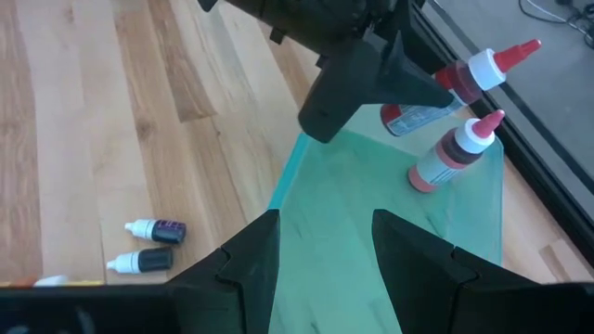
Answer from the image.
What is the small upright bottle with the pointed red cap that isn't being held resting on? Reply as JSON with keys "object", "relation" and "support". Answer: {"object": "bottle with pointed red cap", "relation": "on", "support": "green tray"}
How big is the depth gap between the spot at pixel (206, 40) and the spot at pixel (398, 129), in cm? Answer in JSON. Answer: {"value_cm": 11.4}
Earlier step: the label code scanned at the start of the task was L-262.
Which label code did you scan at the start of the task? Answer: The label code scanned at the start was L-262.
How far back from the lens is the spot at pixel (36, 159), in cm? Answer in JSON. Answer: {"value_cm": 27.9}
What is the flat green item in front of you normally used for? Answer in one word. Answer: Holding
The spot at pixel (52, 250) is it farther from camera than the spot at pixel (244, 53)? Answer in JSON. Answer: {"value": false}
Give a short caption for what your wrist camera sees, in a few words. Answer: Robot gripper holding a red-capped bottle
